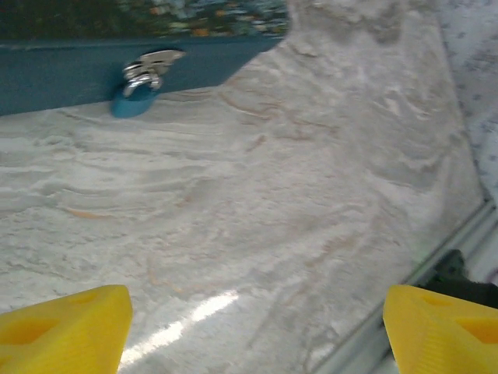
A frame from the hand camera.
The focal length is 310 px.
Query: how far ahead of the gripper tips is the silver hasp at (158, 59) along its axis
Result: Approx. 3.4 inches
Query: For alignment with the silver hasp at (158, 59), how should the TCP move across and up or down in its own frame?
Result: Left: 1.8 inches, then up: 2.5 inches
